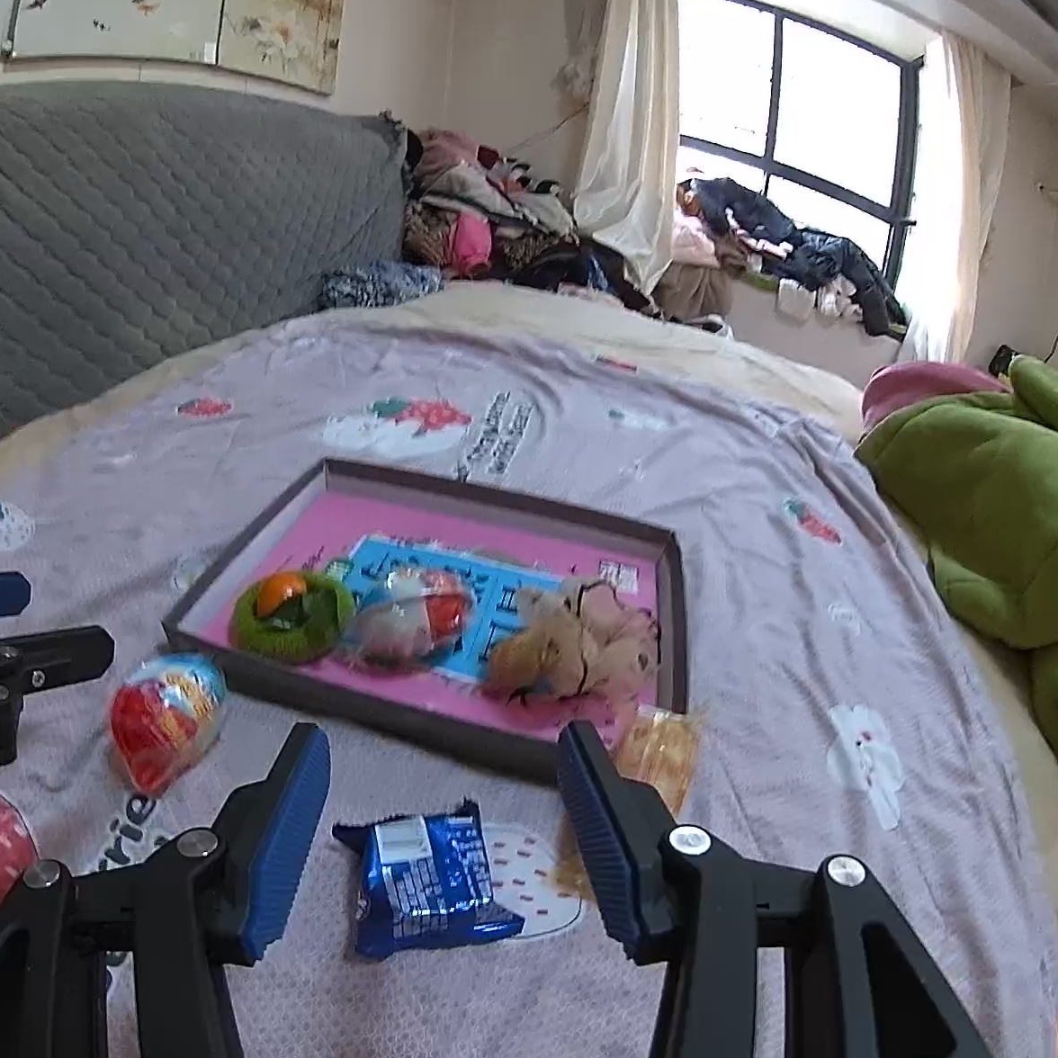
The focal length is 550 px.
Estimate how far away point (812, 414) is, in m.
0.869
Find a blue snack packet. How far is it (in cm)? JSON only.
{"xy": [425, 886], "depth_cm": 19.4}
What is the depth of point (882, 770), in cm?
26.2
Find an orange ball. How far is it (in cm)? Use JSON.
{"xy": [280, 586], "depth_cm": 32.0}
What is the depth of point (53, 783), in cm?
22.9
